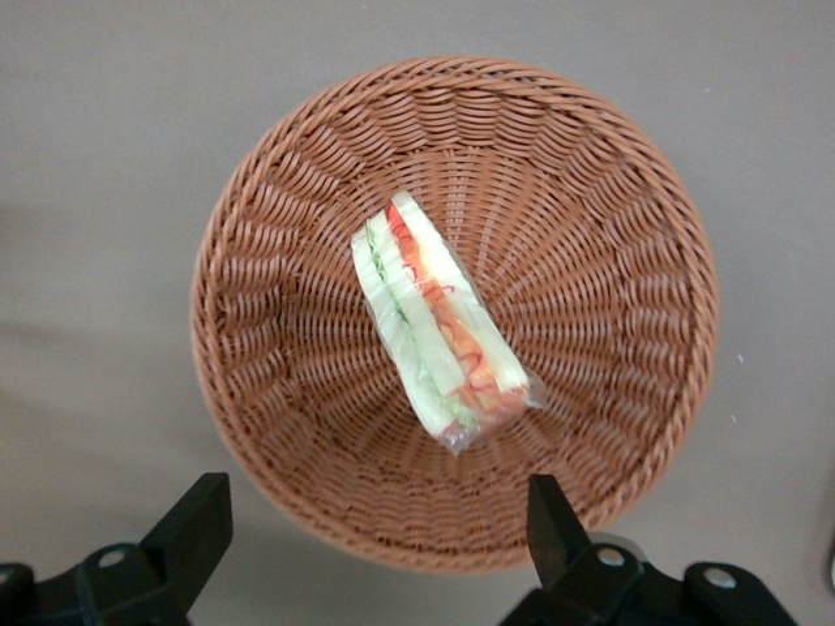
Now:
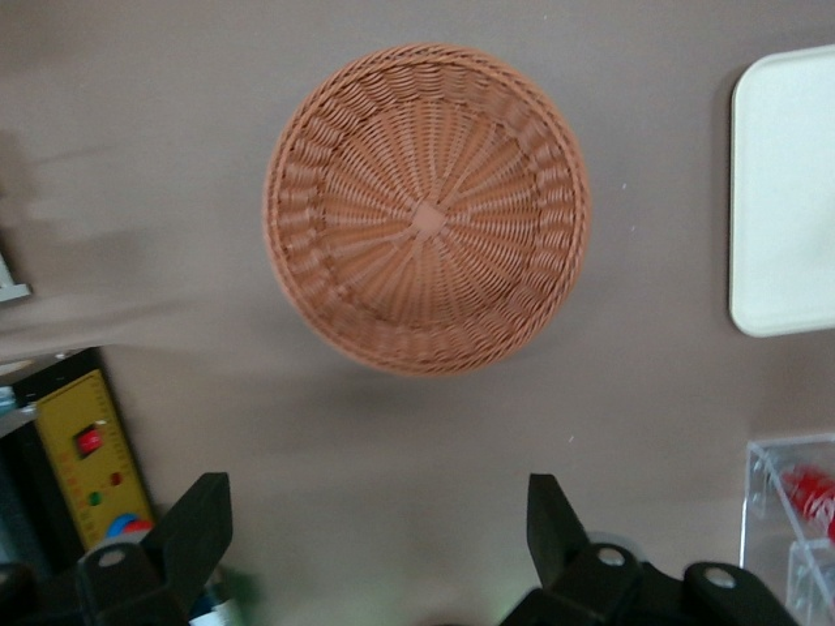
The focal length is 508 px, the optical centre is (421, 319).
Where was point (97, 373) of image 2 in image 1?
out of view
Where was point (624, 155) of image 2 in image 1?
[755, 317]
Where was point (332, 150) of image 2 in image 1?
[339, 183]
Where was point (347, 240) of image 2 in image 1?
[324, 319]
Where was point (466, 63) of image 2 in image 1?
[590, 118]
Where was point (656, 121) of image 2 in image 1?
[815, 284]
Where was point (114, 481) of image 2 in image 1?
out of view
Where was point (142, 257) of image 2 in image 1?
[8, 249]
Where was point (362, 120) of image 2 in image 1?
[398, 153]
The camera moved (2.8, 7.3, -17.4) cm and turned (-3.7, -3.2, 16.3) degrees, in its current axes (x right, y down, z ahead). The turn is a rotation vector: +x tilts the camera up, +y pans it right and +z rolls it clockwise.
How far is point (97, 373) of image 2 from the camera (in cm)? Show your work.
Same point in image 1: out of view, so can't triangulate
Depth ≈ 53.8 cm
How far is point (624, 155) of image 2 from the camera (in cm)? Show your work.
Same point in image 1: (755, 317)
Lens distortion: small
Corrected for the turn = (755, 317) rotated by (3.7, 3.2, -16.3) degrees = (780, 181)
Parallax in x = 780 − 624 = 156 px
Pixels from centre = 780 − 421 = 359 px
Depth = (focal length × move right − pixels from centre × move ahead) / parallax = (508 × 2.8 − 359 × (-17.4)) / 156 = (1422.4 − (-6246.6)) / 156 = 7669 / 156 = 49.2 cm
